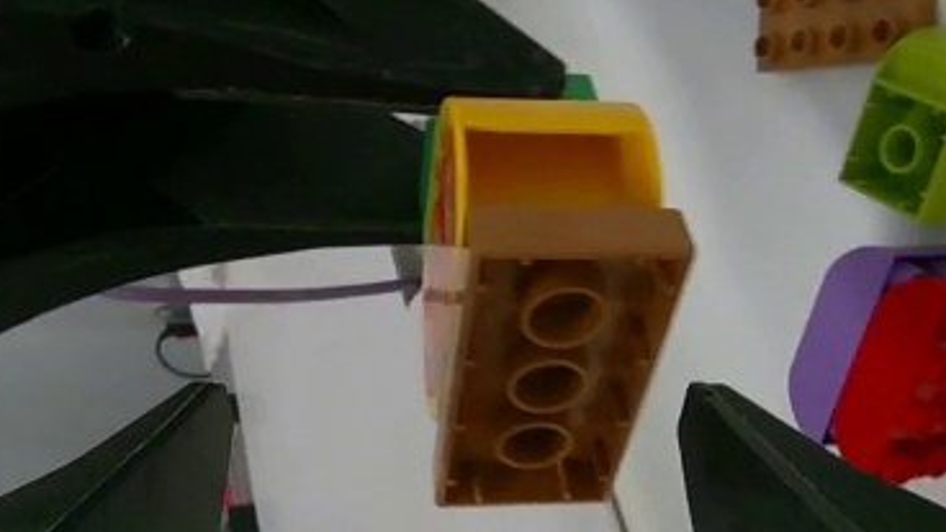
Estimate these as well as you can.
Should the camera pan right to bring the brown plastic brick located at (x=829, y=14) to the centre of the shot?
Answer:
yes
Scanning this photo from top to bottom, which do you reach first, the narrow red lego located at (x=931, y=345) or the brown plastic brick located at (x=829, y=14)?
Answer:
the brown plastic brick
Within the frame, could more equal-width items be lined up side by side to the right of the narrow red lego located at (x=931, y=345) than to its left?
Answer:
no
If you read the image row by row starting at the bottom edge, which of the narrow red lego located at (x=931, y=345) or the brown plastic brick located at (x=829, y=14) comes up first?
Answer:
the narrow red lego
